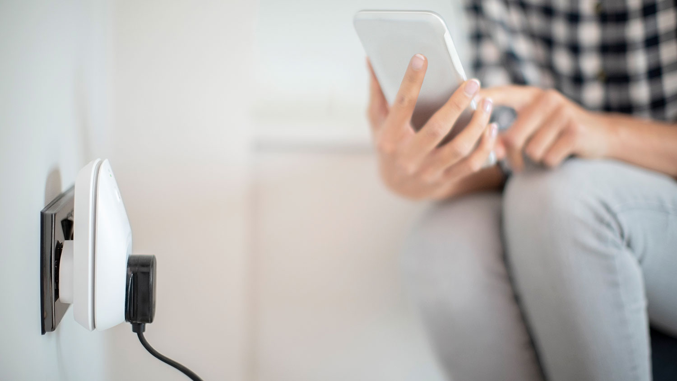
Depth-wise, which is further back, the white smartphone seen at (401, 48) or the black outlet faceplate seen at (52, 254)?
A) the black outlet faceplate
B) the white smartphone
Answer: B) the white smartphone
What's the distance to the white smart plug seen at (97, 249) from the camera position?
A) 0.540 m
B) 0.373 m
C) 0.258 m
D) 0.178 m
Answer: C) 0.258 m
What depth does the camera see the point at (161, 87) at?
A) 0.866 m
B) 1.563 m
C) 0.480 m
Answer: C) 0.480 m
Find the distance between the point at (203, 312) and the camera.
A) 0.510 m
B) 0.308 m
Answer: A) 0.510 m
